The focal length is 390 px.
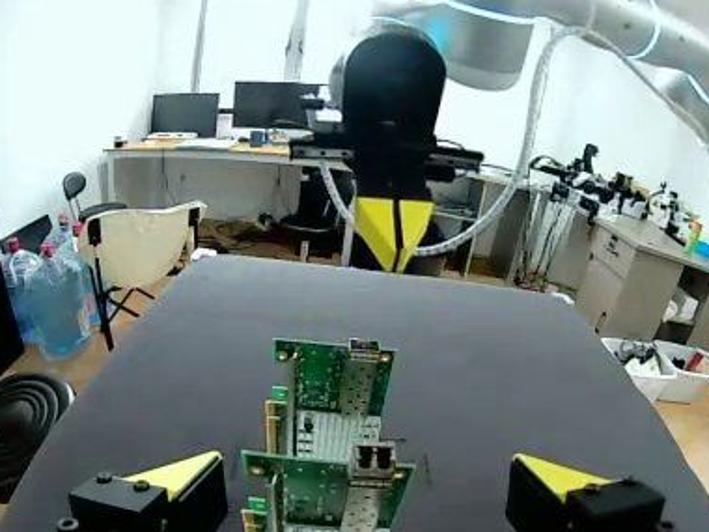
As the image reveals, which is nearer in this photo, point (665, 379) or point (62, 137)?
point (665, 379)

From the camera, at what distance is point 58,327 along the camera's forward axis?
1.34 m

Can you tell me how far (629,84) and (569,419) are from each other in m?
3.22

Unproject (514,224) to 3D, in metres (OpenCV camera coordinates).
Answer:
(1.184, -0.330, 2.763)

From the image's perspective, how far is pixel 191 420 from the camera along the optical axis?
318 mm

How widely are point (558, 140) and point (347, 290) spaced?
2.79 m

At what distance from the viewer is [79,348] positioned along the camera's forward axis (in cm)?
143.9

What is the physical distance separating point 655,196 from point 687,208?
0.914 ft

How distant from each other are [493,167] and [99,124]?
2.81m

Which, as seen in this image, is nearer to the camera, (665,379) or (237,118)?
(665,379)

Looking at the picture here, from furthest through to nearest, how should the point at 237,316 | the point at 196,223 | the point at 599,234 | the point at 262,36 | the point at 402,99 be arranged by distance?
1. the point at 262,36
2. the point at 599,234
3. the point at 196,223
4. the point at 237,316
5. the point at 402,99

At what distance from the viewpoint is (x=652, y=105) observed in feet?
7.64

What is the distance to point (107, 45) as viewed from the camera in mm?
2017

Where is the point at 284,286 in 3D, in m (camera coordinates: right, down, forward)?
(-0.105, 0.030, 0.583)

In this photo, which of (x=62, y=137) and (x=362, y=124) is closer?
(x=362, y=124)

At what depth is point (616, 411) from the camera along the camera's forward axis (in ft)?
1.26

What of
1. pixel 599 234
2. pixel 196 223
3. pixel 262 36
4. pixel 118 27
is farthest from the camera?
pixel 262 36

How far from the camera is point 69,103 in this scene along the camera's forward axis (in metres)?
1.84

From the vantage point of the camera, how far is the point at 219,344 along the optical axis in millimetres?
431

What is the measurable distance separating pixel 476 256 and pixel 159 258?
234.8 cm

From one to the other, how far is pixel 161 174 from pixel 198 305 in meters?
2.95

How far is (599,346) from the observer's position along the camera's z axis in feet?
1.72

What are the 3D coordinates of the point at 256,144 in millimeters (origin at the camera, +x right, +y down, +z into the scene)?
(-644, -814, 2466)
